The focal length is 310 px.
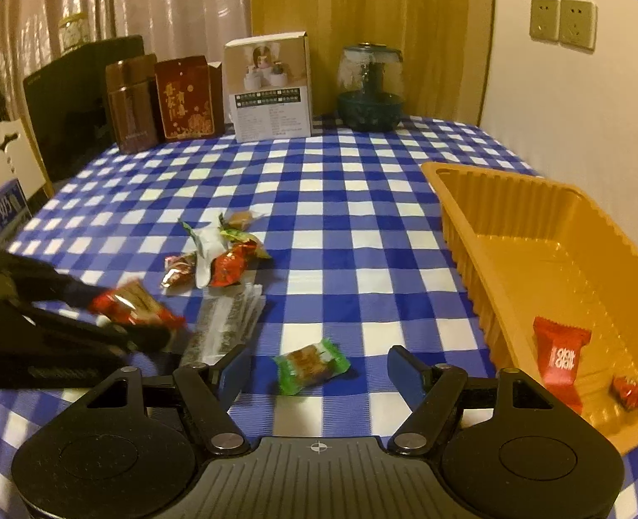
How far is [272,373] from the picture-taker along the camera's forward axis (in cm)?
18.3

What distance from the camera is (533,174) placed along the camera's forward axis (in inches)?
16.62

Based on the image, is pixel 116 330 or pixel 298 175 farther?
pixel 298 175

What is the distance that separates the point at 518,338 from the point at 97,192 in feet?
1.762

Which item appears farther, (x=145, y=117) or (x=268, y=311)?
(x=145, y=117)

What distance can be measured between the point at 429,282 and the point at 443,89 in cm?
54.2

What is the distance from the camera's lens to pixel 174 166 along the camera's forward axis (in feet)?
1.446

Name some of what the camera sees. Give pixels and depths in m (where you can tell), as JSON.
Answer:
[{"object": "checked tablecloth", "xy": [319, 187], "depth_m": 0.368}, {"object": "green-wrapped candy", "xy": [311, 365], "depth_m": 0.174}, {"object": "small red candy", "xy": [628, 392]}, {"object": "orange ribbed tray", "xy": [507, 221], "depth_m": 0.281}, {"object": "brown tin", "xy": [131, 107], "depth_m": 0.459}, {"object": "white carton", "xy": [268, 91], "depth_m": 0.452}]

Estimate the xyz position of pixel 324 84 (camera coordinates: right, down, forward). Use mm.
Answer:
(11, -356, 568)

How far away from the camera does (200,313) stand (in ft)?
0.667

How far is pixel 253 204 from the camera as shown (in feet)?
1.118

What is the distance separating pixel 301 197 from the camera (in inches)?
13.70

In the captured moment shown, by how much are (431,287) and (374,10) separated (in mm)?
560

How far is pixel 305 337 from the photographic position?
0.205m

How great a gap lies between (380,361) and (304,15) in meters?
0.610

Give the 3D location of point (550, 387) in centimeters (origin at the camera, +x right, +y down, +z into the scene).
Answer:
(14.2, 7.6, 14.0)

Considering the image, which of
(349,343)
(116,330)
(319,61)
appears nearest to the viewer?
(116,330)

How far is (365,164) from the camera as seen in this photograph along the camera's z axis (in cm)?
41.7
